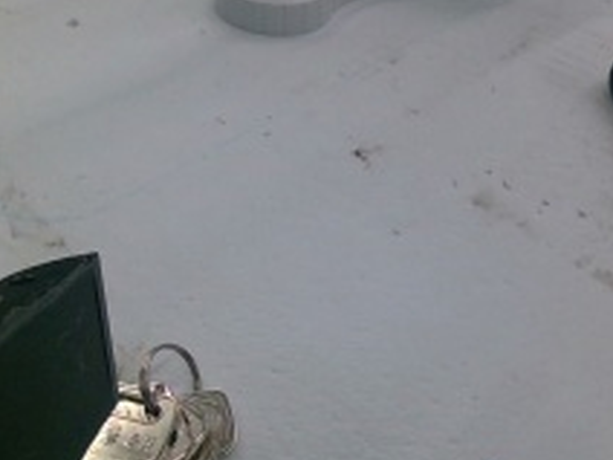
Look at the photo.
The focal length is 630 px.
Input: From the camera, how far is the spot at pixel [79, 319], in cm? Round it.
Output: Approximately 9cm.
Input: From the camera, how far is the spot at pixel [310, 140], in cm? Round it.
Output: Approximately 25cm.
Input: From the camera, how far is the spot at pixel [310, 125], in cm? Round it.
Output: Approximately 26cm.
